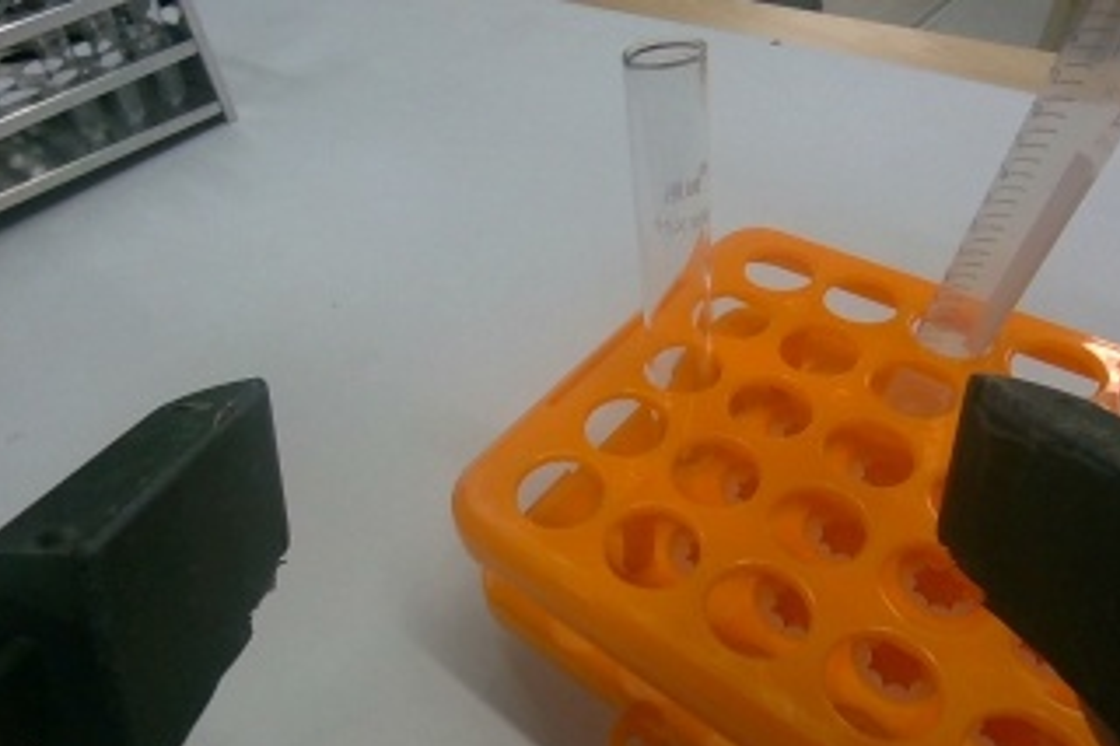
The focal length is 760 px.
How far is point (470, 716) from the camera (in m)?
0.174
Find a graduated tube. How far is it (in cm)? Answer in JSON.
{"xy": [1048, 180], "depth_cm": 14.3}
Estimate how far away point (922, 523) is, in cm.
14.1
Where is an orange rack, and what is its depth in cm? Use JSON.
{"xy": [799, 579], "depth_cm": 13.5}
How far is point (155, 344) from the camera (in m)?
0.276
